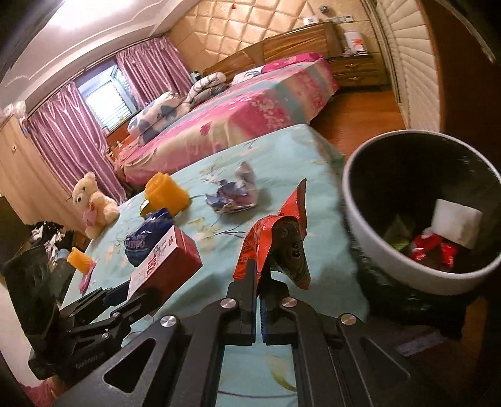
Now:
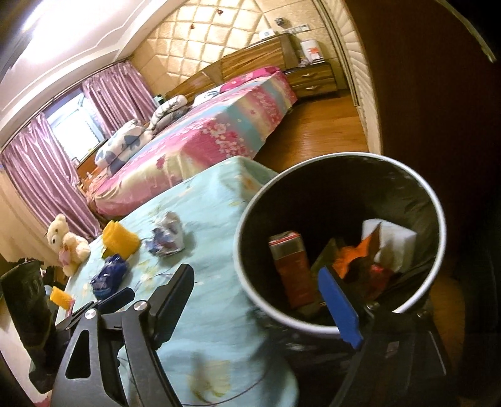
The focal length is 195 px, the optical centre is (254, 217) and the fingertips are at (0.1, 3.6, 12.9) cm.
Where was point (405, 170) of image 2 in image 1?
[477, 154]
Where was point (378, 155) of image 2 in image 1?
[453, 138]
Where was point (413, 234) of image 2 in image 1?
[480, 215]
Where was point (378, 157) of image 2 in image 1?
[454, 140]
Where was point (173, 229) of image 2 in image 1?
[249, 181]
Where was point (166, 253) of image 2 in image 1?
[235, 208]
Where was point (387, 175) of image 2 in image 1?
[461, 157]
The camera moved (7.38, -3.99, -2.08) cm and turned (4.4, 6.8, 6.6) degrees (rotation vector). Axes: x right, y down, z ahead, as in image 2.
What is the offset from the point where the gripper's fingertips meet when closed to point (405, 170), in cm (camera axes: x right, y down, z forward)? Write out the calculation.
In image 1: (477, 154)
Lens distortion: too large to triangulate
Depth ≈ 14.0 cm
Right of the camera ≈ 14.5 cm
Down from the camera ≈ -4.5 cm
From the fingertips = (right, down, depth) − fingertips = (14.5, -4.5, 14.0) − (0.1, 3.6, 12.9) = (14.4, -8.1, 1.1) cm
Between the fingers? no
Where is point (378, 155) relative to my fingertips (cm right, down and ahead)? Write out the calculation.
In image 1: (453, 138)
Lens distortion: too large to triangulate
Depth ≈ 16.6 cm
Right of the camera ≈ 13.0 cm
Down from the camera ≈ -6.5 cm
From the fingertips = (right, down, depth) − fingertips = (13.0, -6.5, 16.6) − (0.1, 3.6, 12.9) = (12.9, -10.1, 3.7) cm
Between the fingers? no
